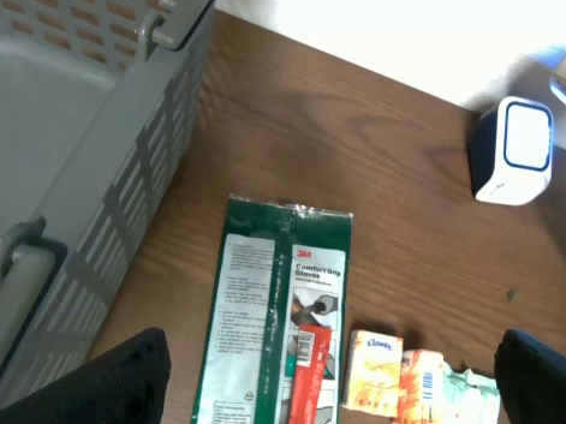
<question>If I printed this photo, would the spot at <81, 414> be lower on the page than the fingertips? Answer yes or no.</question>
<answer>yes</answer>
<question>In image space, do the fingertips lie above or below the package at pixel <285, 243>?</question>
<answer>below</answer>
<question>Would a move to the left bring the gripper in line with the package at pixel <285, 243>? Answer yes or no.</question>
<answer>yes</answer>
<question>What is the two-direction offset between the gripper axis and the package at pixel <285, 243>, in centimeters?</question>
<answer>4.8 centimetres to the left, 14.4 centimetres down</answer>
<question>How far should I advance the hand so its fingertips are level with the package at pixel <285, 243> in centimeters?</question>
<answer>approximately 29.4 centimetres</answer>
